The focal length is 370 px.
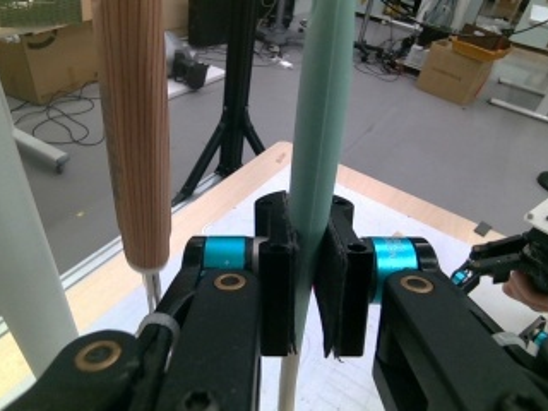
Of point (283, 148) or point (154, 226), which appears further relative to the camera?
point (283, 148)

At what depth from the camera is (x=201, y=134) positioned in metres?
2.05

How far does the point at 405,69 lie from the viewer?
3426 millimetres

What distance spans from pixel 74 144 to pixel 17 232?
6.432 ft

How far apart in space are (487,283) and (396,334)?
61.7 centimetres

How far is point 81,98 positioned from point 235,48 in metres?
1.27

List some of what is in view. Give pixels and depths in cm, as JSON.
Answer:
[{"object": "mint handle", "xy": [321, 161], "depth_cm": 8.2}]

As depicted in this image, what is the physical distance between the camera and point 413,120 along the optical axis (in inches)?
102.79

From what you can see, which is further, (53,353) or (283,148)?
(283,148)

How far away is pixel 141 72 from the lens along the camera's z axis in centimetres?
9.4

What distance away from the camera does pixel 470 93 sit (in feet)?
9.49

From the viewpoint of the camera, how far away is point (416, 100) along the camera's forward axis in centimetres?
292.4

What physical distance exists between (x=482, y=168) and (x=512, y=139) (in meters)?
0.64

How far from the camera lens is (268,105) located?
2488 mm

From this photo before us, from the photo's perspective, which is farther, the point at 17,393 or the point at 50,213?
the point at 50,213

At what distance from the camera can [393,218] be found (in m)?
0.68

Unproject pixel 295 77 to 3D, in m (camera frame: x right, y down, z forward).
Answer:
(0.167, -1.009, 2.938)

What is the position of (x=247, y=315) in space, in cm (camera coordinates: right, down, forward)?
(-0.4, 1.8, 6.2)
